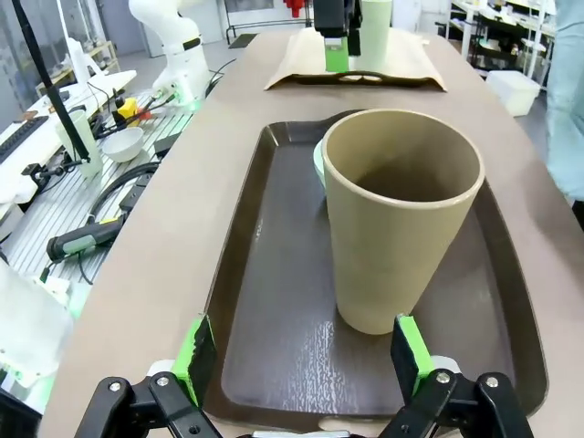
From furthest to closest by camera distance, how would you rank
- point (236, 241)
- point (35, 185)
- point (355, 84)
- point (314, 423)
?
point (35, 185)
point (355, 84)
point (236, 241)
point (314, 423)

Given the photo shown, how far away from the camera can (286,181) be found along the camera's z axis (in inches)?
15.90

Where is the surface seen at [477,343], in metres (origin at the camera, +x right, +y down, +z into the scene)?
(0.155, 0.100, 0.242)

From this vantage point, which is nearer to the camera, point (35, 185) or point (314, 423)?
point (314, 423)

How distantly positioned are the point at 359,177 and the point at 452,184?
0.208ft

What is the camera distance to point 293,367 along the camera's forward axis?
0.821 feet

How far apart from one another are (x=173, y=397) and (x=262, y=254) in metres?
0.25

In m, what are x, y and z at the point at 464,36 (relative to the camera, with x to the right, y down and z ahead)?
(1.513, -1.705, 2.357)

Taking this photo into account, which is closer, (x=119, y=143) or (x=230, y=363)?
(x=230, y=363)

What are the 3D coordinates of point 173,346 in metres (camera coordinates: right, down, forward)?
(-0.110, 0.107, 0.270)

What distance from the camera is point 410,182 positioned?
0.22m

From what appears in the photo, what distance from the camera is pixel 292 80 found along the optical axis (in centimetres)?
62.2

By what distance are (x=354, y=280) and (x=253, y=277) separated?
0.444ft

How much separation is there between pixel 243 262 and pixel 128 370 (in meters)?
0.15

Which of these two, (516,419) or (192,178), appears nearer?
(516,419)

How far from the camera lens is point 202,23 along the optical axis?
359.1 cm

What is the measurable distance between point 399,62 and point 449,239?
60.2 centimetres

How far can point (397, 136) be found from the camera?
198 mm

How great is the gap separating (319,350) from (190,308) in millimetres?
128

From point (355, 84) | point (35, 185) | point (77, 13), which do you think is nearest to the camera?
point (355, 84)

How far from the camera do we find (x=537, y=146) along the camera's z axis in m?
1.85

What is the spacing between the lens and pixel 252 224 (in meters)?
0.35

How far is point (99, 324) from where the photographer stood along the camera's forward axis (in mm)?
288
